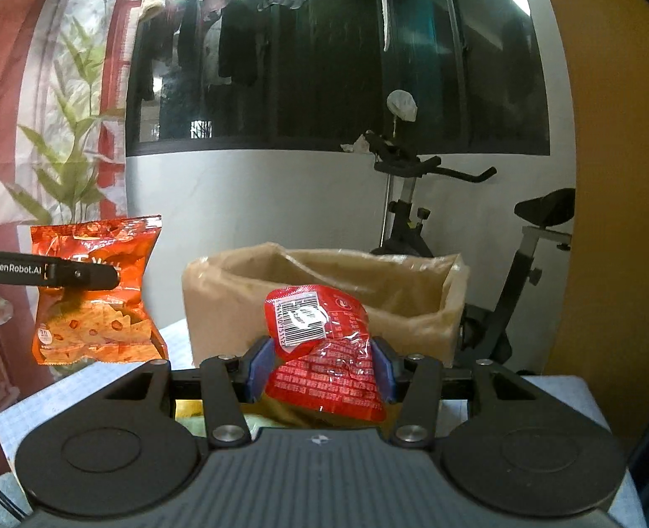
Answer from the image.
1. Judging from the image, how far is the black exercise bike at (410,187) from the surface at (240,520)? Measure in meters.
1.28 m
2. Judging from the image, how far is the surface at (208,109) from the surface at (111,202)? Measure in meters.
0.79 m
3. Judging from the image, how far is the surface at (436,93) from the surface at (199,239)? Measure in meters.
1.47 m
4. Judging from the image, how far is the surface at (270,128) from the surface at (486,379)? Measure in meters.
1.56 m
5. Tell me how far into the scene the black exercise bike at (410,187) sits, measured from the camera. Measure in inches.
48 in
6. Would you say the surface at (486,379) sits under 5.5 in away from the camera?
Yes
